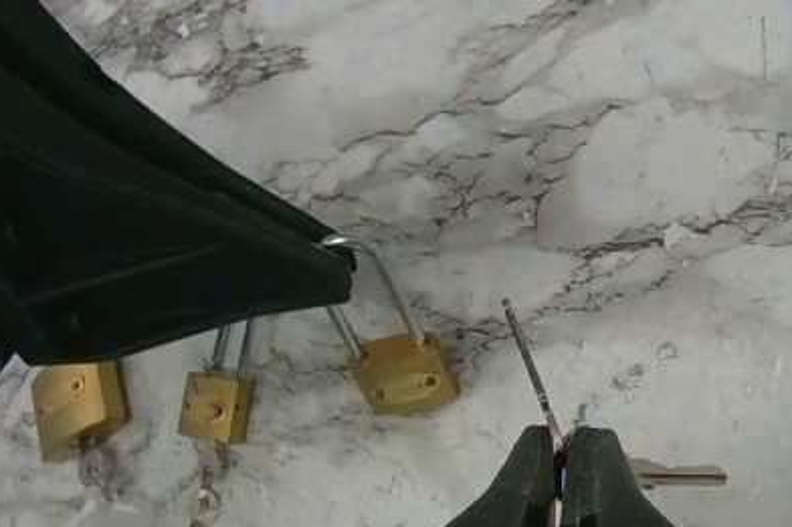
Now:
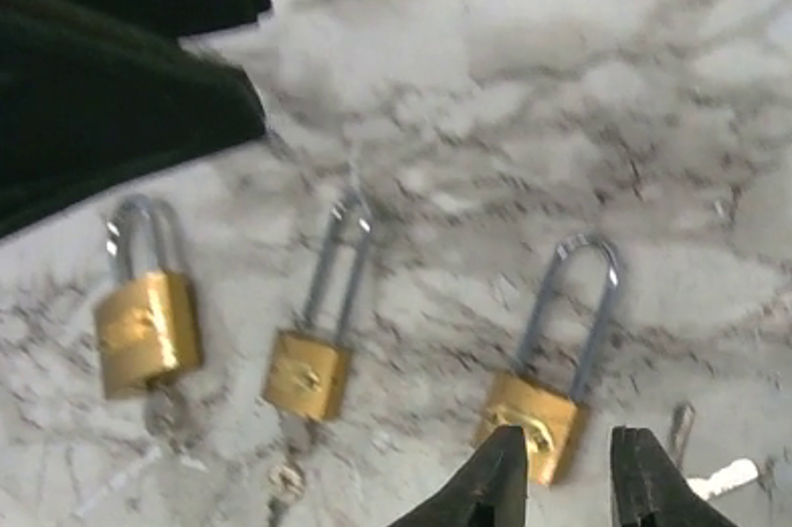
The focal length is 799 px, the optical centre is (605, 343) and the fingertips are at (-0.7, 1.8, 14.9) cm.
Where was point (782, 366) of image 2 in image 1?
[583, 330]
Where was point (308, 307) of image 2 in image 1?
[215, 353]
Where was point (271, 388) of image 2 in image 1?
[186, 422]
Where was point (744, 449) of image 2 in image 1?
[561, 401]
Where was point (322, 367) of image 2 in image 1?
[227, 397]
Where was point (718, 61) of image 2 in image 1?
[516, 105]
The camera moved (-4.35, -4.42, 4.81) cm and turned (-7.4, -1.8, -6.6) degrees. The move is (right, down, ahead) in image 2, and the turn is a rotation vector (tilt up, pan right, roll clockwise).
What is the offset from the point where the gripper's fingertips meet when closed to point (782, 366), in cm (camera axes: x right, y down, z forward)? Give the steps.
Match in image 1: (583, 330)
Lens distortion: small
With the camera's turn undone = (583, 330) rotated by (7.4, 1.8, 6.6) degrees = (616, 225)
Parallax in x = 616 - 782 = -166 px
Pixels from centre = 616 - 605 = 11 px
Depth = (focal length * move right - pixels from centre * move ahead) / parallax = (799 * (-4.35) - 11 * 4.81) / (-166) = (-3475.65 - 52.91) / (-166) = -3528.56 / (-166) = 21.3 cm
Right of the camera = (x - centre x) * depth / focal length = (782 - 605) * 21.3 / 799 = 4.7 cm
Down from the camera = (y - centre y) * depth / focal length = (366 - 343) * 21.3 / 799 = 0.6 cm
Offset = (right, down, depth) - fingertips = (4.7, 0.6, 21.3) - (-0.7, 1.8, 14.9) = (5.4, -1.2, 6.4) cm
Between the fingers? no
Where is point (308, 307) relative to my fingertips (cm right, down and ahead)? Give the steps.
Match in image 1: (215, 353)
Lens distortion: small
With the camera's turn undone = (215, 353) rotated by (7.4, 1.8, 6.6) degrees = (249, 207)
Parallax in y = 207 - 307 = -100 px
Pixels from centre = 207 - 343 = -136 px
Depth = (focal length * move down - pixels from centre * move ahead) / parallax = (799 * (-4.42) - (-136) * 4.81) / (-100) = (-3531.58 - (-654.16)) / (-100) = -2877.42 / (-100) = 28.8 cm
Right of the camera = (x - centre x) * depth / focal length = (308 - 605) * 28.8 / 799 = -10.7 cm
Down from the camera = (y - centre y) * depth / focal length = (307 - 343) * 28.8 / 799 = -1.3 cm
Offset = (right, down, depth) - fingertips = (-10.7, -1.3, 28.8) - (-0.7, 1.8, 14.9) = (-10.0, -3.1, 13.9) cm
Between the fingers? no
